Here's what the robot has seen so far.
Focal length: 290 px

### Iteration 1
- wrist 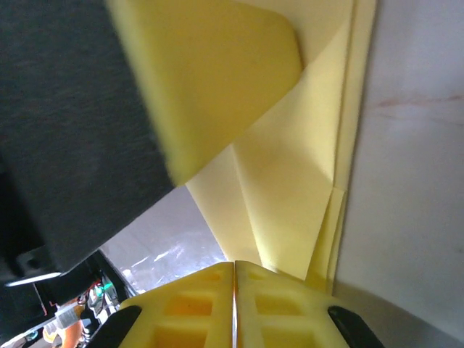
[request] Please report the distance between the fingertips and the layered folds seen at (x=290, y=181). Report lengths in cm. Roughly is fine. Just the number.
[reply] 4

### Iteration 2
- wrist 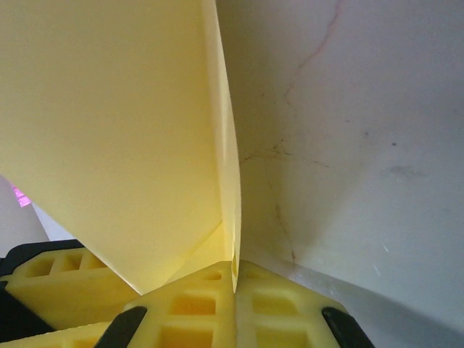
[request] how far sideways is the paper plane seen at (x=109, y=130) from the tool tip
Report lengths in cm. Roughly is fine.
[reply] 4 to the left
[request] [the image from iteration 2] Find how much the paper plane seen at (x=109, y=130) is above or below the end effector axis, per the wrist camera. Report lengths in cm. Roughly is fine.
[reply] 4 up
